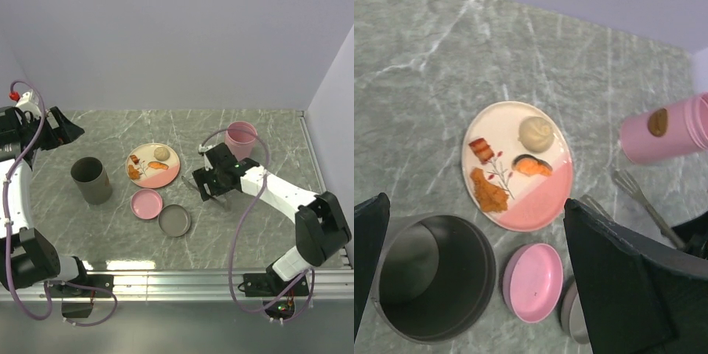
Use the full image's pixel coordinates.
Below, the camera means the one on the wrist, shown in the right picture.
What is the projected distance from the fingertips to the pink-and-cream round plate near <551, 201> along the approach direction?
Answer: Around 20.2 cm to go.
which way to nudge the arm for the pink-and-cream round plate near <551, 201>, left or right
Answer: Right for the pink-and-cream round plate near <551, 201>.
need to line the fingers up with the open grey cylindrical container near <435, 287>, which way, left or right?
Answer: I'd say left.
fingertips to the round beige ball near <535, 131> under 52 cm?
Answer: Yes.
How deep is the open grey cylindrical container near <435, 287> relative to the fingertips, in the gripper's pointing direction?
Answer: That'd be 4.4 cm.
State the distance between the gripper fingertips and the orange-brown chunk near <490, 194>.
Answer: I estimate 26.9 cm.
